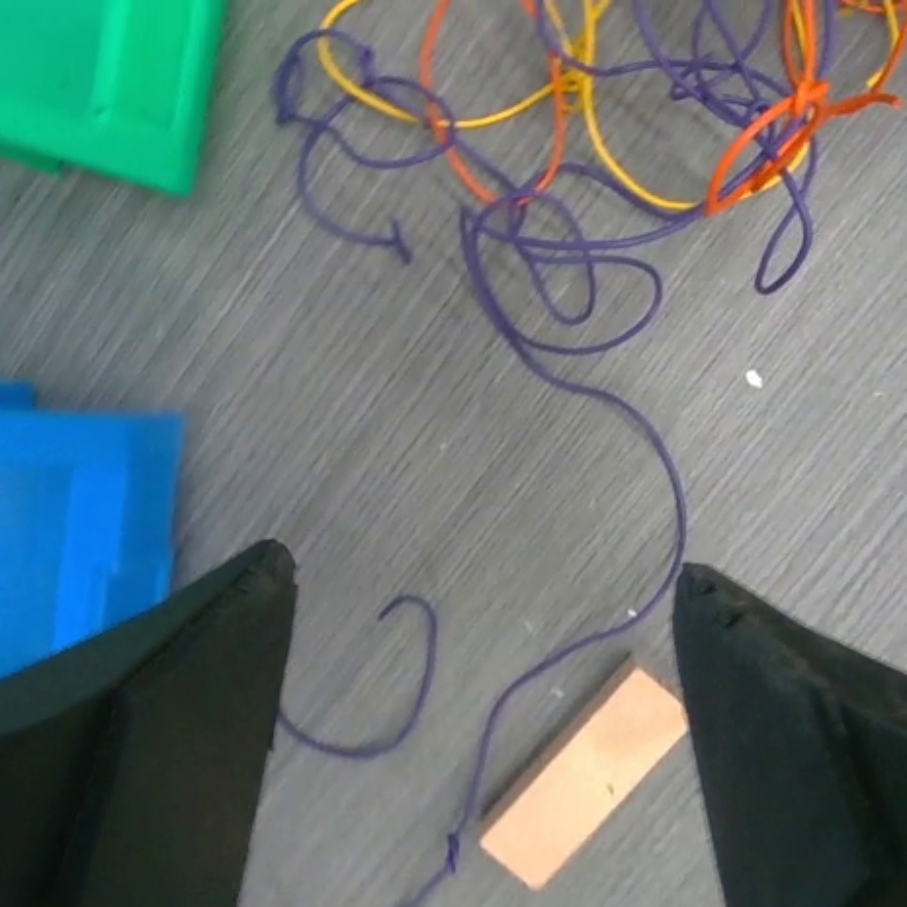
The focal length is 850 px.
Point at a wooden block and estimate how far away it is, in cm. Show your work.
Pixel: (558, 802)
Opposite edges: (503, 863), (664, 688)
Apparent size = sqrt((664 - 503)**2 + (863 - 688)**2) = 238 px
True size ~ 7.4 cm
Depth = focal length * true size / apparent size = 850 * 7.4 / 238 = 26.4 cm
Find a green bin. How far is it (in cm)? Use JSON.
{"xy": [63, 79], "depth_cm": 25.7}
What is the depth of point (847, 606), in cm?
25.9
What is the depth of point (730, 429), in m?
0.256
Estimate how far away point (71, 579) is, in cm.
21.5
